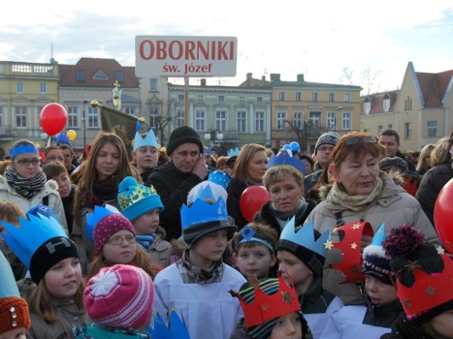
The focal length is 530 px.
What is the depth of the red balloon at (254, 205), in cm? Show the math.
Opposite edges: (264, 187), (241, 215)
Real span ≈ 35.8 cm
Apparent span = √((264 − 241)² + (215 − 187)²) = 36 px
Depth = focal length × real span / apparent span = 530 × 35.8 / 36 = 527.1 cm
